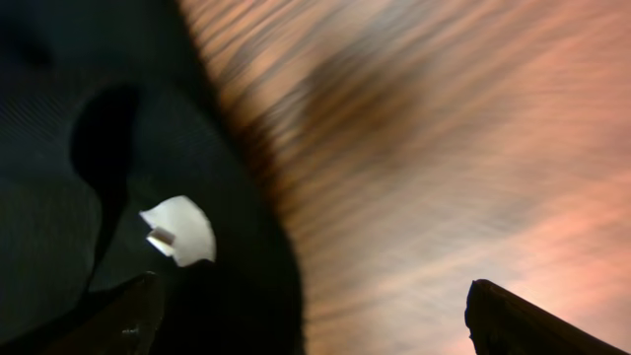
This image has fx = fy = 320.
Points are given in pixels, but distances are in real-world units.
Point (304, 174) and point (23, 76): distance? Around 4.6 inches.
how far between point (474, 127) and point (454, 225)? Around 1.6 inches.
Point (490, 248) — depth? Around 5.3 inches.
